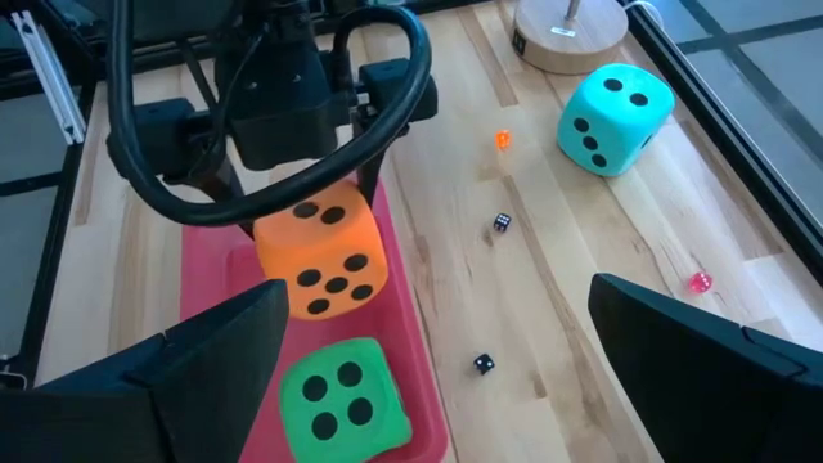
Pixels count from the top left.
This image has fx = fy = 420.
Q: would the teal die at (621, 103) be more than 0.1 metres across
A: no
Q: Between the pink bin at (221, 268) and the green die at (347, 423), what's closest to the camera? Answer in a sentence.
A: The pink bin at (221, 268) and the green die at (347, 423) differ in depth, and the closer of them is the green die.
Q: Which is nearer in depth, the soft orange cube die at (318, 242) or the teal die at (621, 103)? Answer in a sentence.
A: Measured from the camera, the closer of the soft orange cube die at (318, 242) and the teal die at (621, 103) is the soft orange cube die.
